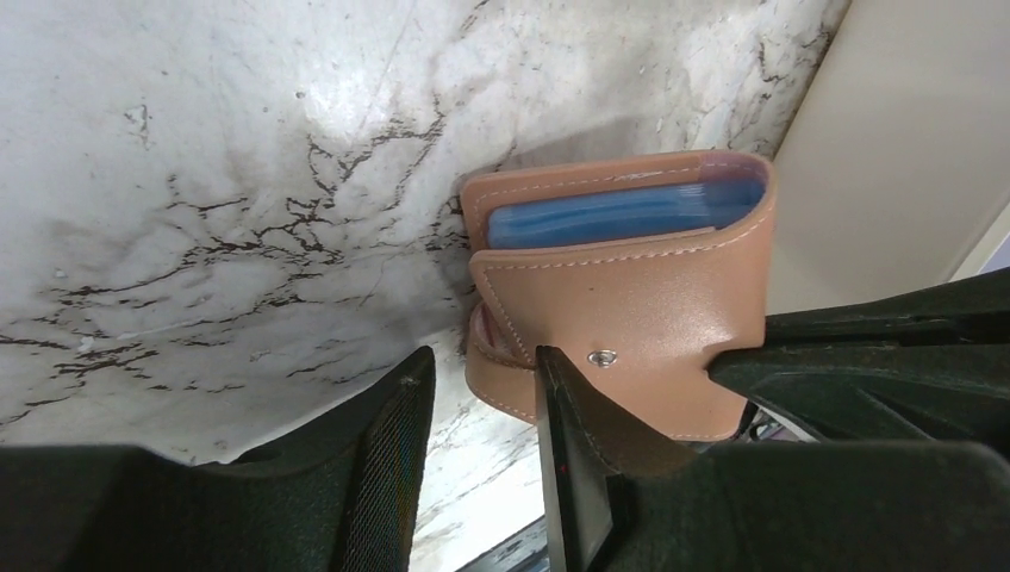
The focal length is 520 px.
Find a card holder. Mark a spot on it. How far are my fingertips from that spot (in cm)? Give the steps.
Where the fingertips would meet: at (484, 357), depth ~ 14.9 cm
Card holder: at (647, 303), depth ~ 13.3 cm
Ahead = object depth - fingertip depth = 13.3 - 14.9 = -1.6 cm
Right of the fingertips ~ 4.3 cm
Down from the fingertips ~ -1.6 cm
Distance = sqrt(ahead**2 + right**2 + down**2) = sqrt((-1.6)**2 + 4.3**2 + (-1.6)**2) = 4.9 cm
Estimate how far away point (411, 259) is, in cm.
13.1
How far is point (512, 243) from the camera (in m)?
0.128
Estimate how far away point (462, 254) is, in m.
0.141
